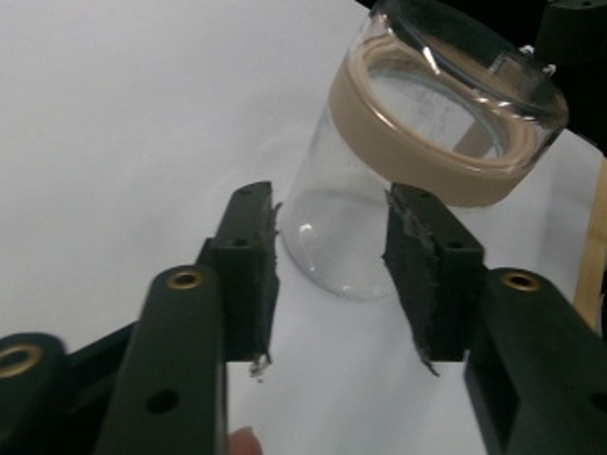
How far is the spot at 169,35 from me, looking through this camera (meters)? around 0.286 m
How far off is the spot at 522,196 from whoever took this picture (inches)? around 11.6 in
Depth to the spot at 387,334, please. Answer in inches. around 7.7 in
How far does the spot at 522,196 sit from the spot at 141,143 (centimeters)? around 25.6 cm
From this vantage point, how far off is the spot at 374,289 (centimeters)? around 19.5 cm
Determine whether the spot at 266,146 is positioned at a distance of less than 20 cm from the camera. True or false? false
